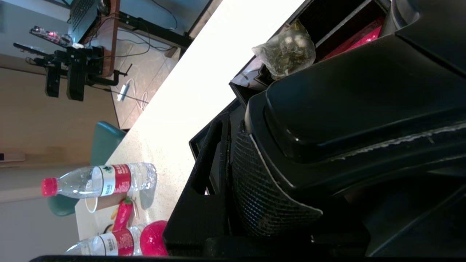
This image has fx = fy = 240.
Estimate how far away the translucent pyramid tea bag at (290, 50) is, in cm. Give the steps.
Physical span ≈ 4.7 cm
Edge pixels: (266, 66), (310, 38)
Span in pixels = √((310 − 266)² + (66 − 38)²) = 52 px
Depth = focal length × physical span ÷ span in pixels = 240 × 4.7 ÷ 52 = 21.7 cm
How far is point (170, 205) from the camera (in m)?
0.530
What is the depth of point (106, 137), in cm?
142.4
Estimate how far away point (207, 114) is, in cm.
45.8
